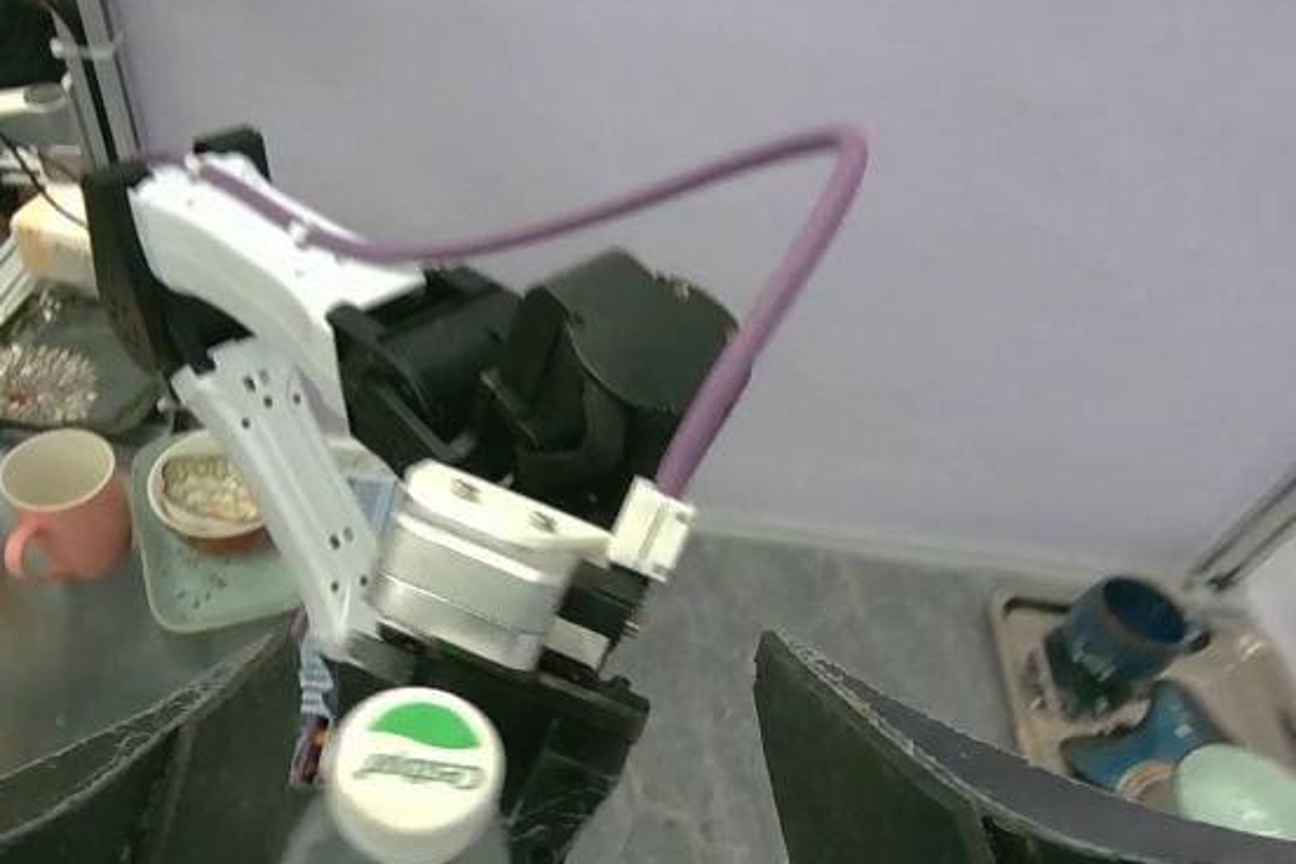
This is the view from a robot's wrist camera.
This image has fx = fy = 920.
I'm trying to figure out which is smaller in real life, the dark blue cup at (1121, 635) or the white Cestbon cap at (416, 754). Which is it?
the white Cestbon cap
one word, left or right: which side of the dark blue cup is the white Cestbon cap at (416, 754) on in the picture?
left
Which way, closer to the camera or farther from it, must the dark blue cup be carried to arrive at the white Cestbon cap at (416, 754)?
closer
